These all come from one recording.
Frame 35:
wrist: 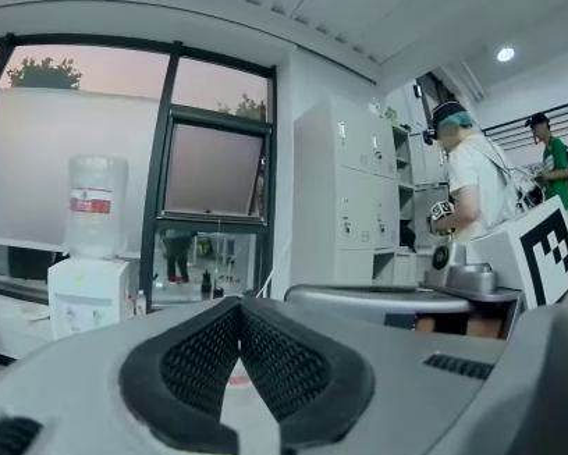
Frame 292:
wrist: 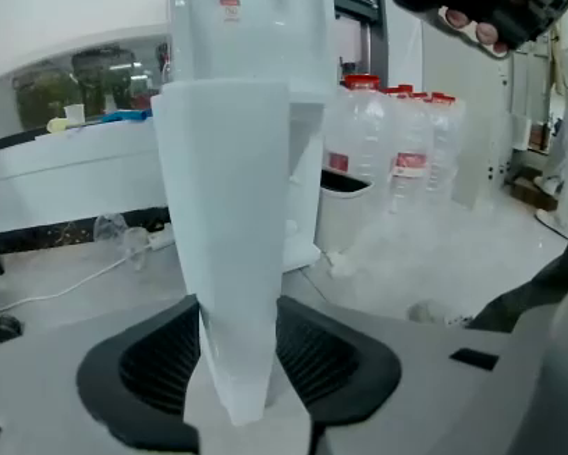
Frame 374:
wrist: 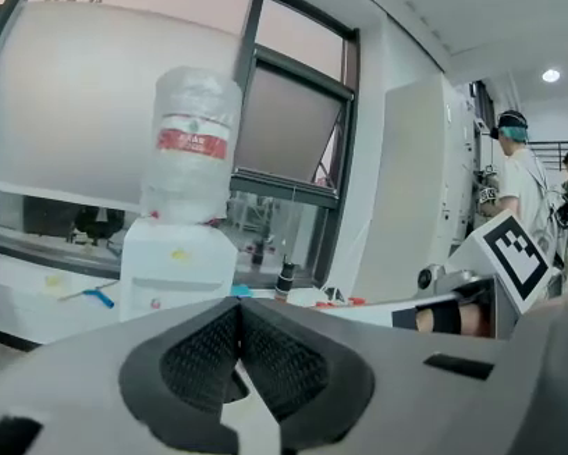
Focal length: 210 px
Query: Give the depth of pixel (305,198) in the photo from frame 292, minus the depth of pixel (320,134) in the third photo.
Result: -3.3 ft.
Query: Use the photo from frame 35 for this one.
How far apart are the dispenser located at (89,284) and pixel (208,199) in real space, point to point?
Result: 3.6 ft.
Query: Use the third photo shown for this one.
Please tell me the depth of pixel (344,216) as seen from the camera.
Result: 5.2 ft.
